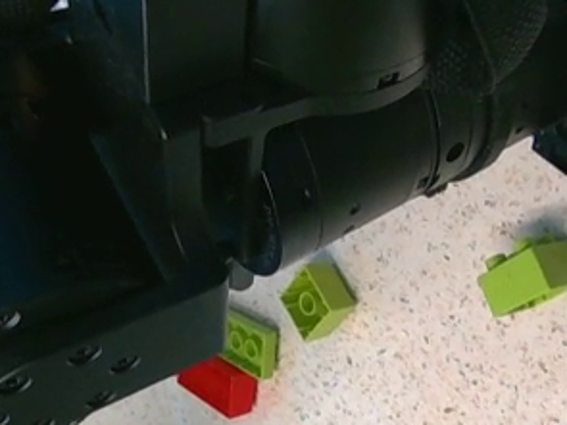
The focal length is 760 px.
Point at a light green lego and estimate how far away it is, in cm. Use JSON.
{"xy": [542, 270], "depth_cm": 30.1}
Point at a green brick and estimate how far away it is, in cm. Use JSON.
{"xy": [252, 341], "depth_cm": 47.8}
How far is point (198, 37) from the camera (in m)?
0.116
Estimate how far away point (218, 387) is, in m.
0.494
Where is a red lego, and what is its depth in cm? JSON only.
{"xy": [218, 383], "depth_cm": 49.4}
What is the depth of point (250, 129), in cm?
13.0
